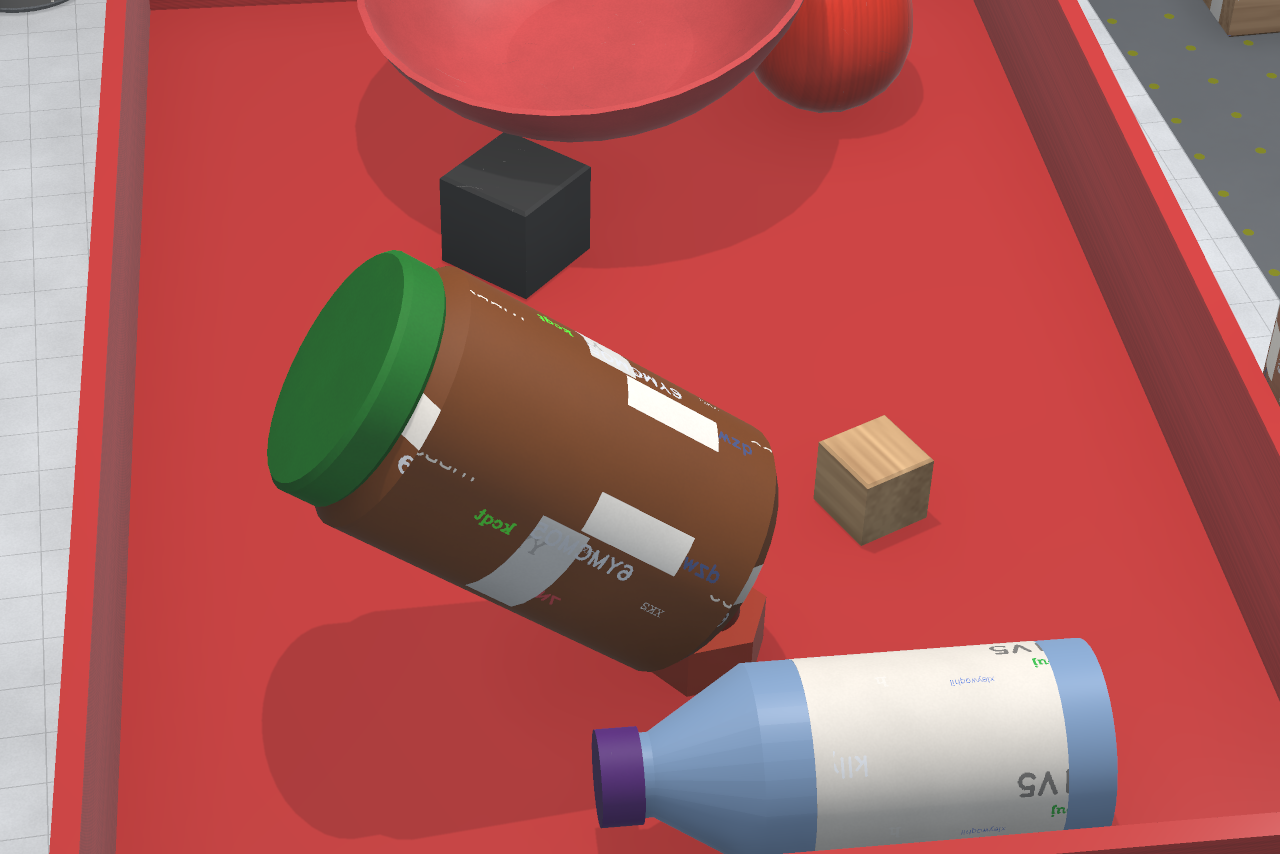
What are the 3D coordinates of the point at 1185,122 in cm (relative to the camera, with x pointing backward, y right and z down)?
(-220.4, 48.1, -26.9)

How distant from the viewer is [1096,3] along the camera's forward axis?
7.726 ft

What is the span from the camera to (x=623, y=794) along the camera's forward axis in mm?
748

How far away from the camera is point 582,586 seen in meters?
0.759

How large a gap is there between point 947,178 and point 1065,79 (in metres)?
0.066

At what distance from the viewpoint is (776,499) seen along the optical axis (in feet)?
2.571

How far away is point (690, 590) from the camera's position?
0.766m

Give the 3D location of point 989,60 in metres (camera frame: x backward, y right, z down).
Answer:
(-1.139, 0.159, -0.167)

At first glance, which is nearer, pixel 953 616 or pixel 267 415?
pixel 953 616

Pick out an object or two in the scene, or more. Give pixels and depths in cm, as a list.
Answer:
- block (873, 480): 87.4 cm
- cube (515, 214): 97.0 cm

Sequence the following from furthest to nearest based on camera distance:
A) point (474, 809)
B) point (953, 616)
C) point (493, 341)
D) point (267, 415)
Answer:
point (267, 415) > point (953, 616) > point (474, 809) > point (493, 341)

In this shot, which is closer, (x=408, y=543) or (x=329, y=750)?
(x=408, y=543)

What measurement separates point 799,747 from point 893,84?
462 millimetres

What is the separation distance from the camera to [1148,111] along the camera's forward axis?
3.660ft

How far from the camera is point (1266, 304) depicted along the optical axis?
1.010 meters

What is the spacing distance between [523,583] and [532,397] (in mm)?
60

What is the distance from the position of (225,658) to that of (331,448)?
0.480ft

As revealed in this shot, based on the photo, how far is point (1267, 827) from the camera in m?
0.702
